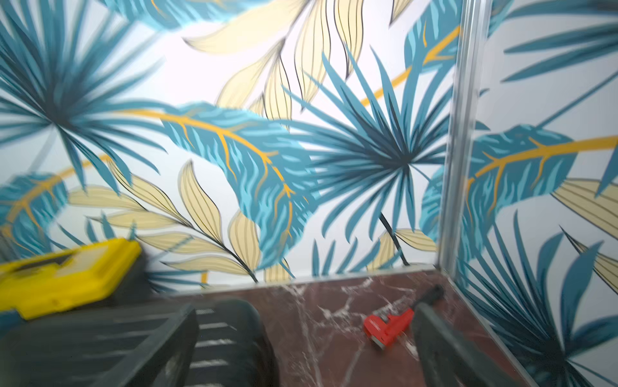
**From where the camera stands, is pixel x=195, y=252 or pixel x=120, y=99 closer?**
Pixel x=120, y=99.

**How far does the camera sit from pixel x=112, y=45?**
44.8 cm.

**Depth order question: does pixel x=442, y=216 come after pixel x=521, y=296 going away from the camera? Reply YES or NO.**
YES.

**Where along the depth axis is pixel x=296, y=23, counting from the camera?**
44.0 cm.

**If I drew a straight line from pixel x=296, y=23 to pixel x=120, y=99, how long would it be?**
41.8 cm.

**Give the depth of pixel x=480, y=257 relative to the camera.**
48.5 cm.

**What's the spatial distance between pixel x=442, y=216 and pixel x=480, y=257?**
11.8 cm.

